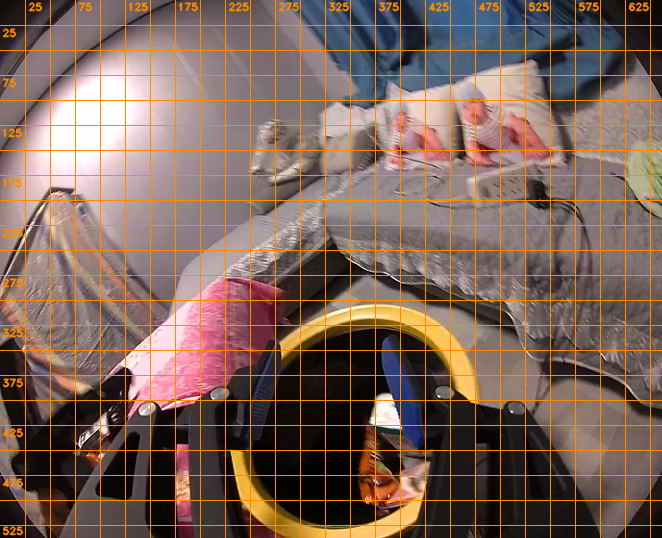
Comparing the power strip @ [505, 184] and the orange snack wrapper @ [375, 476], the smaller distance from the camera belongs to the orange snack wrapper.
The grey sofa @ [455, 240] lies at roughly 543 mm from the camera.
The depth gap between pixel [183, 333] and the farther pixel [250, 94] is 1202 mm.
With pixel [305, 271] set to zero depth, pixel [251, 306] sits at -639 mm.
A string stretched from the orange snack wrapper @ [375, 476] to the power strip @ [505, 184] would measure 626 mm.
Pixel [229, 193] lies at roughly 1862 mm from the camera.
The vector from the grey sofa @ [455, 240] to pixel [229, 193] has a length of 1839 mm.
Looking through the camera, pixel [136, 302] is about 1291 mm away.
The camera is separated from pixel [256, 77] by 1623 mm.
